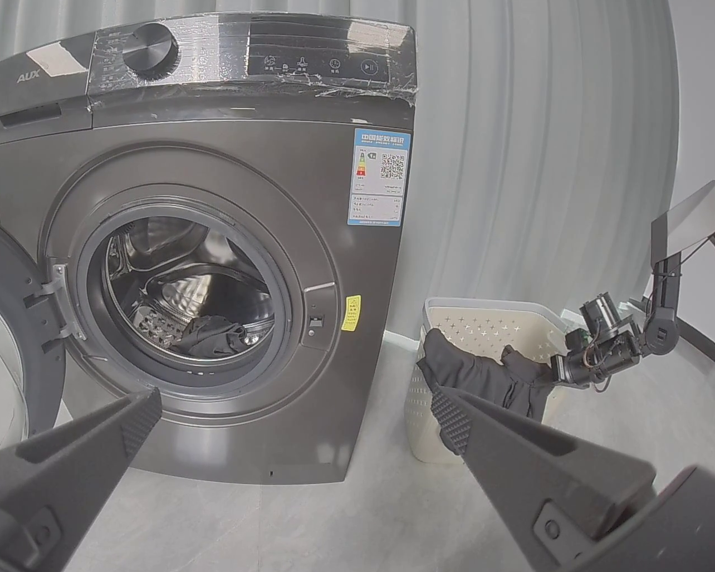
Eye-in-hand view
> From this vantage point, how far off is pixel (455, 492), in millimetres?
638mm or so.
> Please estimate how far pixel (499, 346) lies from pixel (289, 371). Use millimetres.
662mm or so.
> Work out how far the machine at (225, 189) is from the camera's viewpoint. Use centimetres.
29.4cm or so.
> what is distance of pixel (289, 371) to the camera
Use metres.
Pixel (289, 371) sits about 0.431m away.
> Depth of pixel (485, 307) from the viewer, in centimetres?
The depth is 78.7cm.
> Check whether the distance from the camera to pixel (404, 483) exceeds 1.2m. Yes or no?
No
